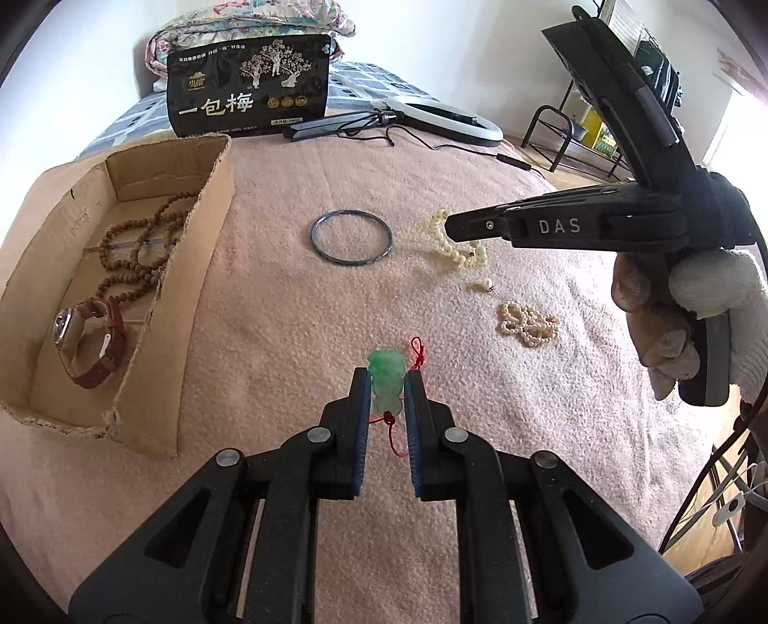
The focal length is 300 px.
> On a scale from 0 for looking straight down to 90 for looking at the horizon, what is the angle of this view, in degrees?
38
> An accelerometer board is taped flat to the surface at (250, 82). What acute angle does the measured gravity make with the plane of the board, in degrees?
13
